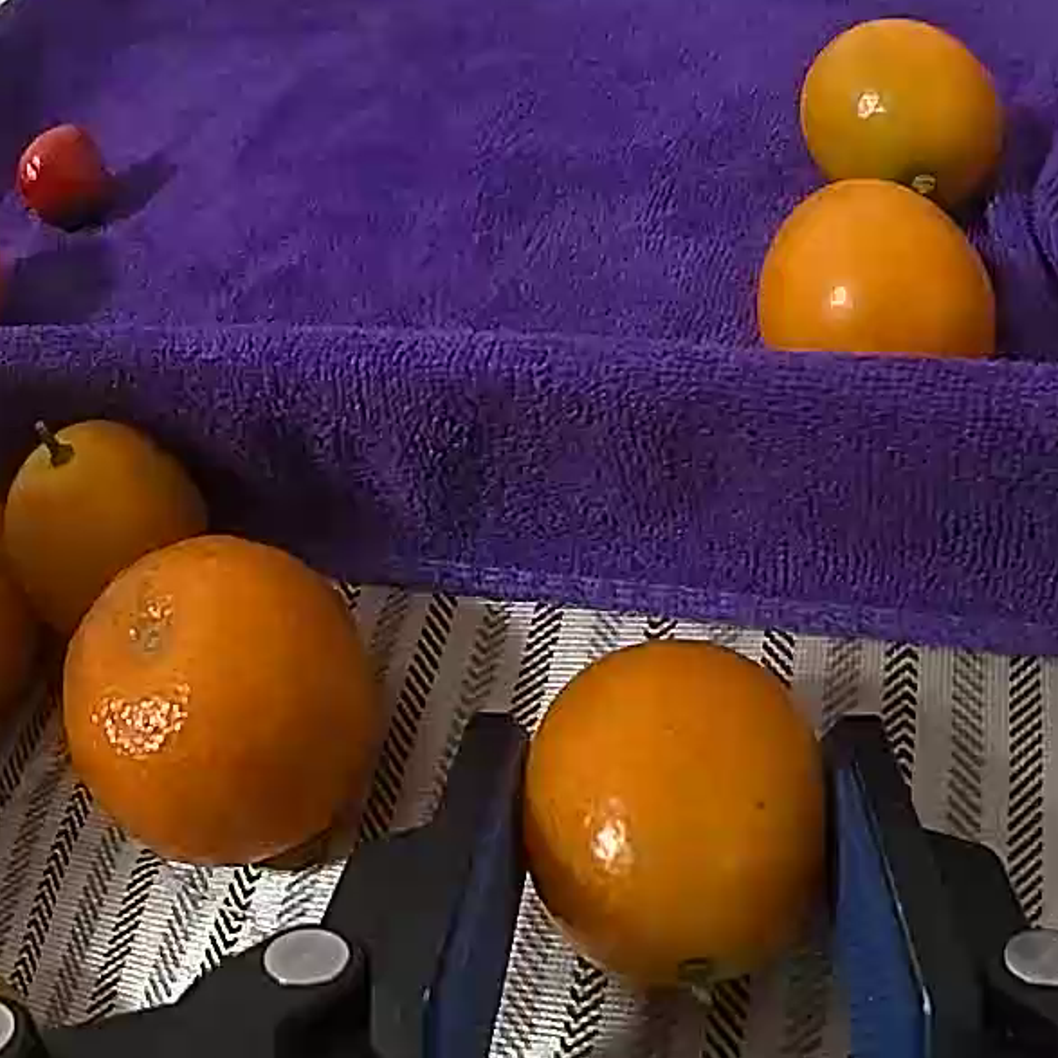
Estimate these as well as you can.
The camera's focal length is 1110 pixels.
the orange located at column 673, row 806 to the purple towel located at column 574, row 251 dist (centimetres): 11.7
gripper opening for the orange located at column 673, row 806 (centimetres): 3.0
